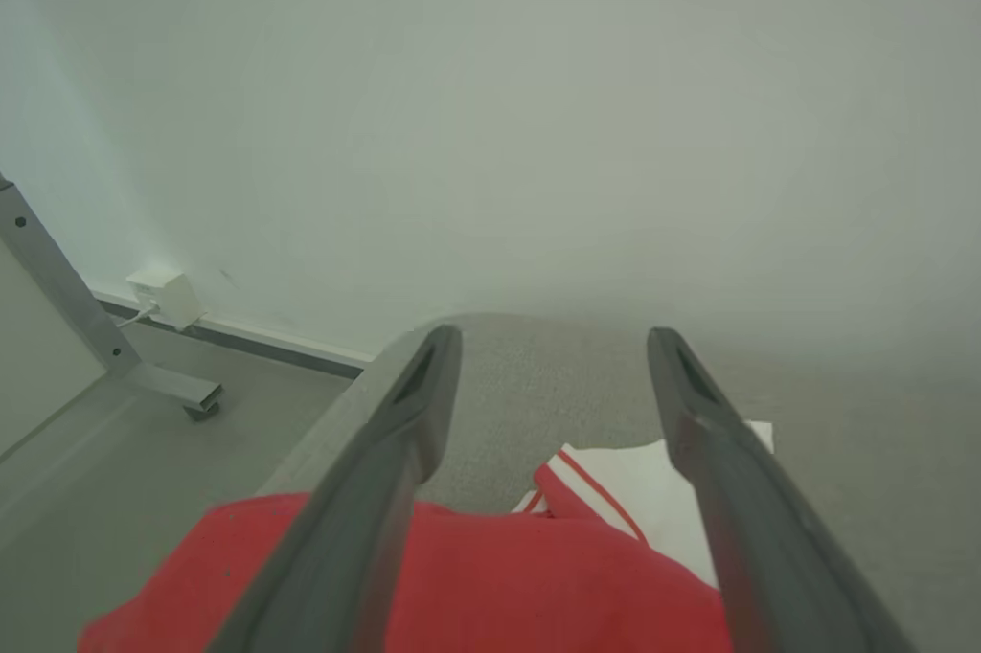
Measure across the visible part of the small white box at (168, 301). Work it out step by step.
True span ≈ 10.3 cm
Edge pixels: (151, 269), (183, 328)
Apparent span = √((183 − 151)² + (328 − 269)²) = 67 px
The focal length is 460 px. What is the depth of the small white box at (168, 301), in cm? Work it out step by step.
Distance = focal length × true span / apparent span = 460 × 10.3 / 67 = 70.7 cm
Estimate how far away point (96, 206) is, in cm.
65.6
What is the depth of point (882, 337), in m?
0.437
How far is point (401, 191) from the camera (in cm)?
49.6
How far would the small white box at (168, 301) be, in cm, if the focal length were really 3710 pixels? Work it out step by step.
Distance = focal length × true span / apparent span = 3710 × 10.3 / 67 = 570.3 cm
